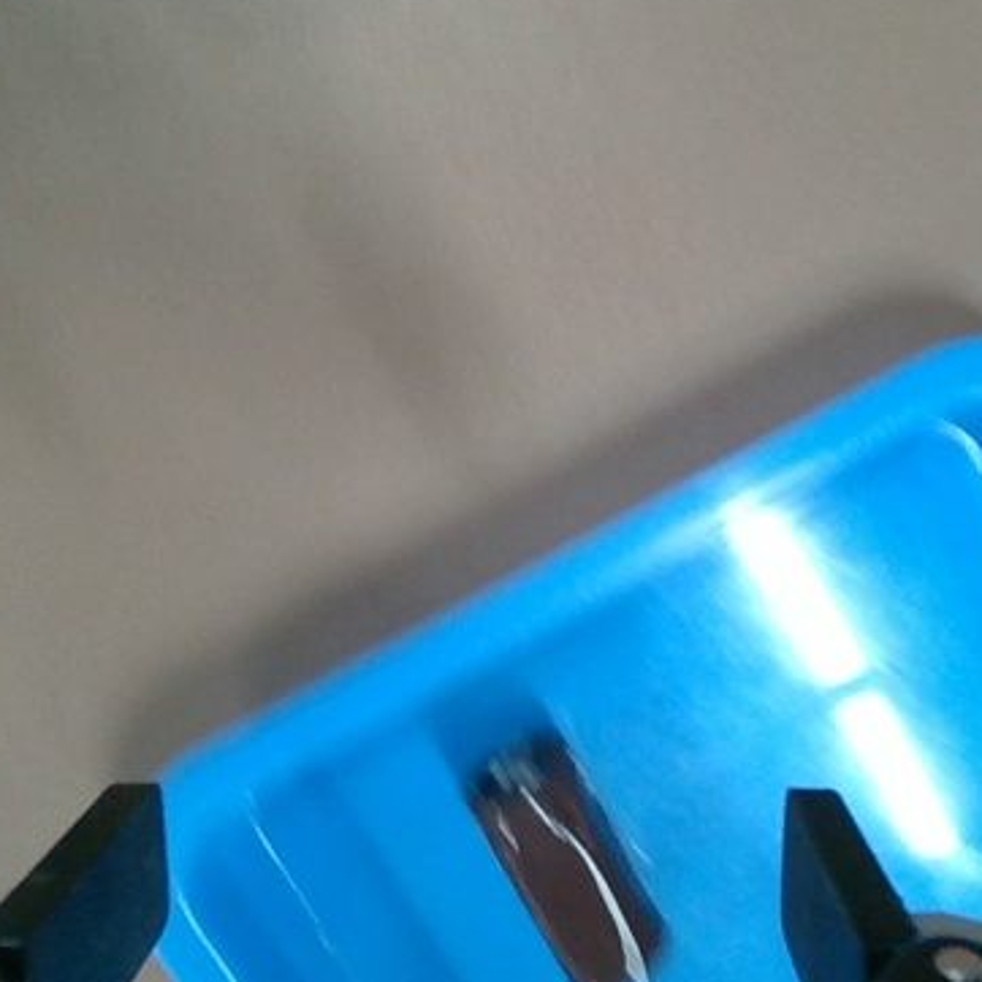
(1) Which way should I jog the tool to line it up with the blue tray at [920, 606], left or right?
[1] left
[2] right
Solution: 2
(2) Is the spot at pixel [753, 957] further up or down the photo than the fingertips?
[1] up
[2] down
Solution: 2
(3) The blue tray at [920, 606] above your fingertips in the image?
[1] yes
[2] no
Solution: 1
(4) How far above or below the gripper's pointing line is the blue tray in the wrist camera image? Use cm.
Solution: Up by 1.0 cm
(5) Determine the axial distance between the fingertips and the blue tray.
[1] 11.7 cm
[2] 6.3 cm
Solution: 1
